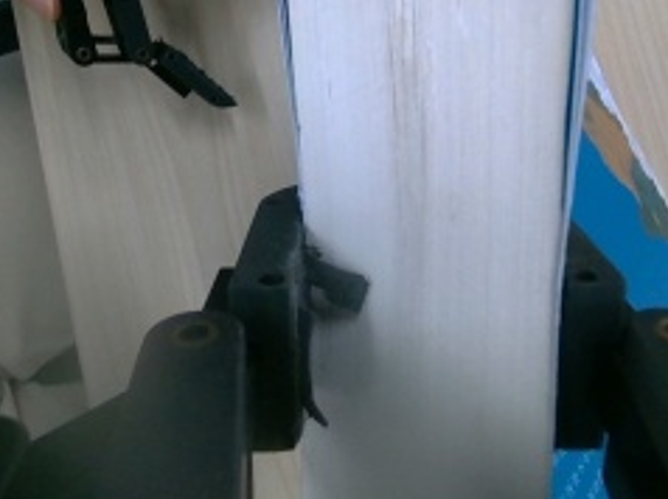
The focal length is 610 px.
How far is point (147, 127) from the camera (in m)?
0.293
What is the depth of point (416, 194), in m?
0.077
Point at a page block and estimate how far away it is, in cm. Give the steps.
Position in the image: (430, 74)
Endpoints: (301, 199), (571, 199)
Size in pixels = 571 − 301 = 270 px
Real size ≈ 3.5 cm
Depth = focal length × real size ÷ size in pixels = 610 × 3.5 ÷ 270 = 7.9 cm
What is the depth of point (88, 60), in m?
0.238
